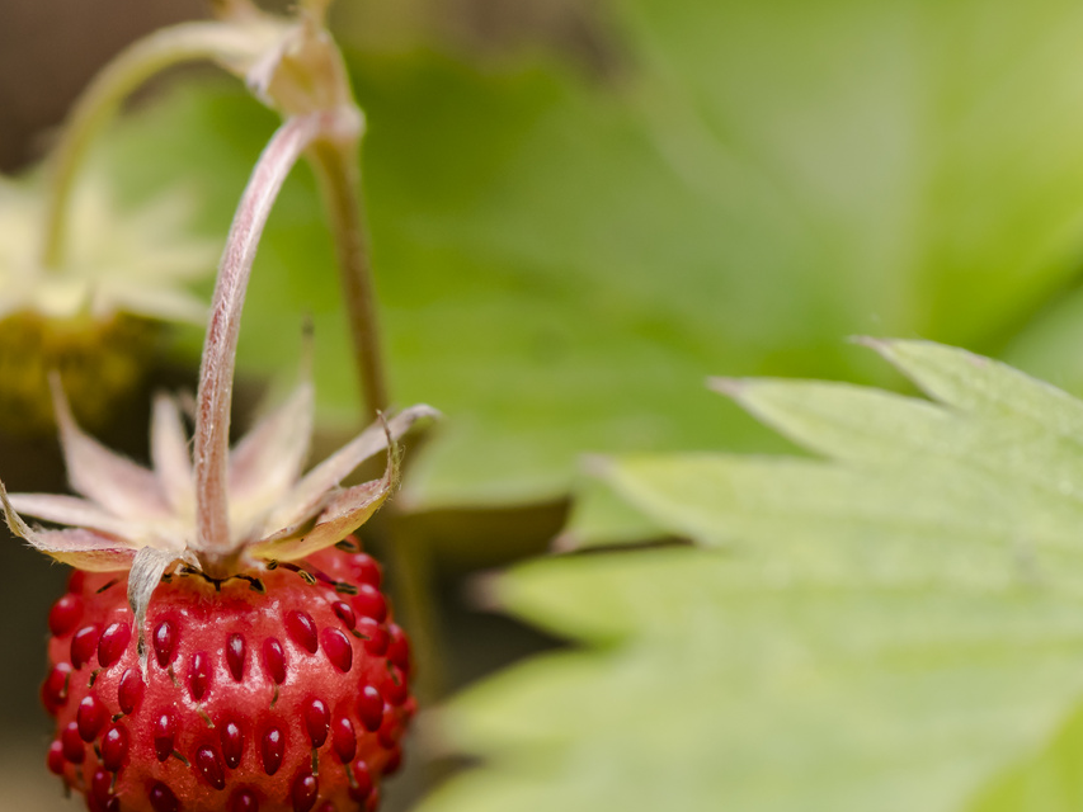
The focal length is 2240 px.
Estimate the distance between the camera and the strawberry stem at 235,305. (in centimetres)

7.0

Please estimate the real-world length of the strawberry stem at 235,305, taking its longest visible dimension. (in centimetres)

1.4

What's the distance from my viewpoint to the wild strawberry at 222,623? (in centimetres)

7.1

